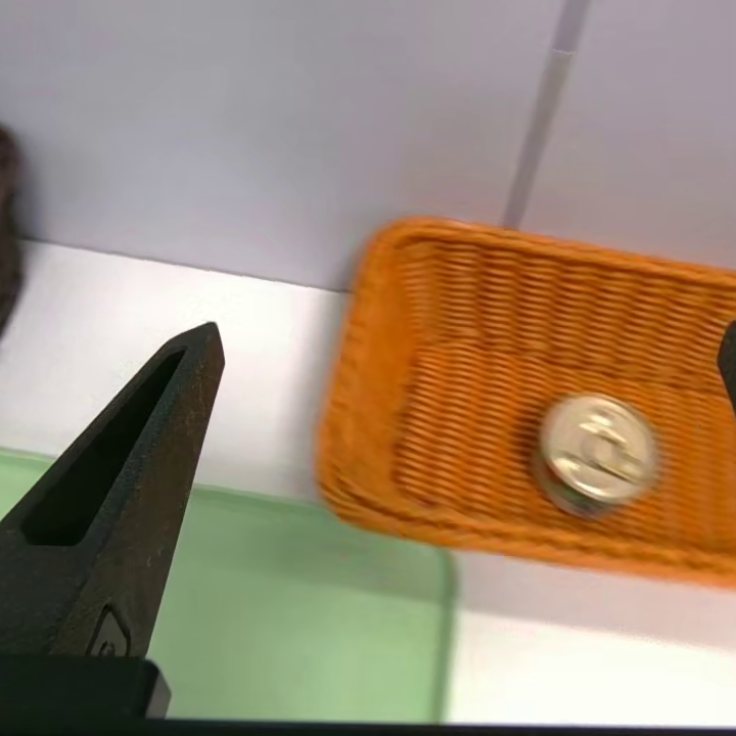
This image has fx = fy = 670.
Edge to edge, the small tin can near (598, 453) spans 70 millimeters.
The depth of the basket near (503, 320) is 449 millimeters.
